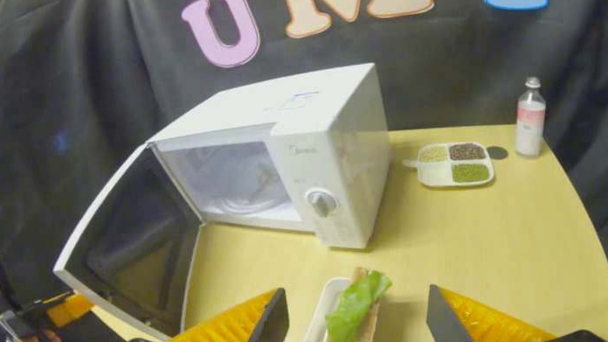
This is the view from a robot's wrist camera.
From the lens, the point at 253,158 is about 74.6 centimeters away.
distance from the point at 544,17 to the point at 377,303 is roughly 72.6 centimeters
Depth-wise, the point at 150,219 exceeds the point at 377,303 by 25.6 centimeters.
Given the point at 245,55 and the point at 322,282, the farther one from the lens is the point at 245,55.
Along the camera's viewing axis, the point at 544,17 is 35.2 centimeters out.
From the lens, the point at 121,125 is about 105.7 centimeters away.
